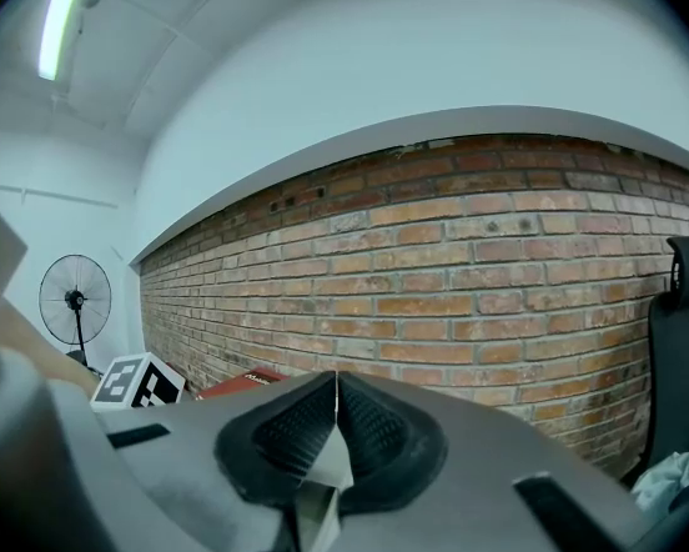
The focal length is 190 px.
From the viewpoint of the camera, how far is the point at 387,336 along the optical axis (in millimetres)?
452

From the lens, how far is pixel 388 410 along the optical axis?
0.219 feet

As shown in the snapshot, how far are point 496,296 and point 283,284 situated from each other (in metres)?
0.58

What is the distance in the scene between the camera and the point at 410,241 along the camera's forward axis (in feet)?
1.42

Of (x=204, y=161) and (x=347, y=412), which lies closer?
(x=347, y=412)

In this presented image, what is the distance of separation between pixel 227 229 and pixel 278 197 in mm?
305

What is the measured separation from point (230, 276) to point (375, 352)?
62.3cm

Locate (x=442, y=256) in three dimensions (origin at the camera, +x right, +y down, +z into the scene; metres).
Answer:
(0.225, -0.044, 0.403)

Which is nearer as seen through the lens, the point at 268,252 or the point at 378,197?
the point at 378,197

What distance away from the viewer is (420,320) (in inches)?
16.62

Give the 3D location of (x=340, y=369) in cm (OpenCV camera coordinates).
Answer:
(-1.2, 26.2, 50.0)

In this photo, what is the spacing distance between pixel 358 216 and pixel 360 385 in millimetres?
450

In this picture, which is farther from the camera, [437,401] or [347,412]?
[347,412]

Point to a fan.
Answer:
[76,306]

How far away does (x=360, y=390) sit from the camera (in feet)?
0.28

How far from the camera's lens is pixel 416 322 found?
42.5 cm

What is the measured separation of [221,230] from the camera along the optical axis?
0.73 meters

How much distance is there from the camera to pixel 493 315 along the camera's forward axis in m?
0.35
